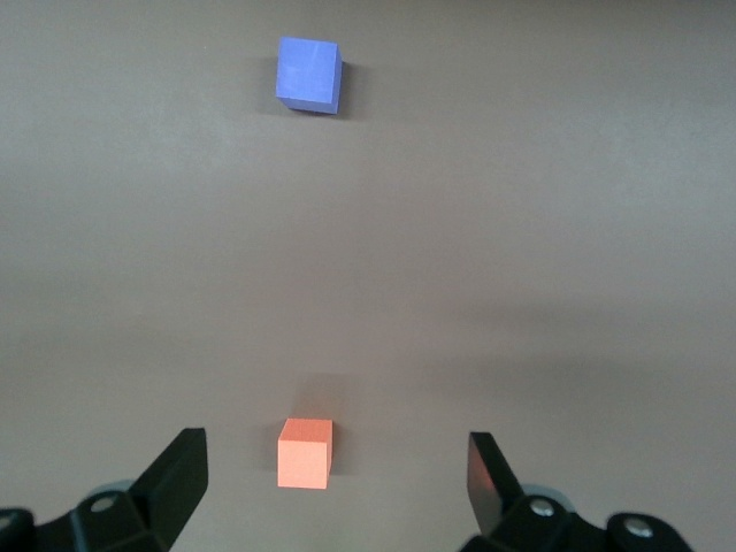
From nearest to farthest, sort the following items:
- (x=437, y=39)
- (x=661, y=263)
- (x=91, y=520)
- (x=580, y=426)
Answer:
(x=91, y=520) < (x=437, y=39) < (x=661, y=263) < (x=580, y=426)

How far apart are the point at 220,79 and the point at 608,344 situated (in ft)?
1.878

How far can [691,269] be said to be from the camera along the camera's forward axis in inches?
21.35

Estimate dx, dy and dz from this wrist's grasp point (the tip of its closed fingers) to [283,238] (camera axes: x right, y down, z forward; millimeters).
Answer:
(-96, -108, 379)

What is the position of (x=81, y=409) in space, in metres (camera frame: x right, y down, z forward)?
(-0.384, 0.175, 0.583)

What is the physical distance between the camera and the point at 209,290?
55.5cm

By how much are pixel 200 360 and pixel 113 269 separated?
0.157m

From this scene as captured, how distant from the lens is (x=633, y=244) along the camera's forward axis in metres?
0.538

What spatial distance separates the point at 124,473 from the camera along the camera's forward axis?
0.598 metres

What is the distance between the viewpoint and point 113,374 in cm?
57.5

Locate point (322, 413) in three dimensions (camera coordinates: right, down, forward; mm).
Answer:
(-63, 177, 580)

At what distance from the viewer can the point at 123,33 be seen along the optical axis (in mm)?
507

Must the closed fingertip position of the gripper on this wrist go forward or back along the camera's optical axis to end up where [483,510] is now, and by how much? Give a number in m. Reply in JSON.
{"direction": "back", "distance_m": 0.038}

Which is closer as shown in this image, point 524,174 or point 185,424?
point 524,174

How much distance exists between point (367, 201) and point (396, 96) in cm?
12.6

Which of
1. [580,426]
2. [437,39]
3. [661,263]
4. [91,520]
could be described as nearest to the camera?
[91,520]

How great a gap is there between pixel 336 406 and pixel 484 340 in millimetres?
209

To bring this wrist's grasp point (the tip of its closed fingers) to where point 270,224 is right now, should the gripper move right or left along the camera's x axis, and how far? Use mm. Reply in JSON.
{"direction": "left", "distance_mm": 111}

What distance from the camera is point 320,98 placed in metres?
0.458

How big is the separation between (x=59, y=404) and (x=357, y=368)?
397 mm

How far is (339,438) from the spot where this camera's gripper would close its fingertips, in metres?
0.450

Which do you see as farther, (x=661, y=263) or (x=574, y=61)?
(x=661, y=263)

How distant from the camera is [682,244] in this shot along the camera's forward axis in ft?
1.763

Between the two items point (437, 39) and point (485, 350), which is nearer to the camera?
point (437, 39)

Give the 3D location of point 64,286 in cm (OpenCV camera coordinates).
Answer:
(-38.6, 1.1, 55.6)

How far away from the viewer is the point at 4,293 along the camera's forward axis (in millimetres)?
557

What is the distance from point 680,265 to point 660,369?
135 mm
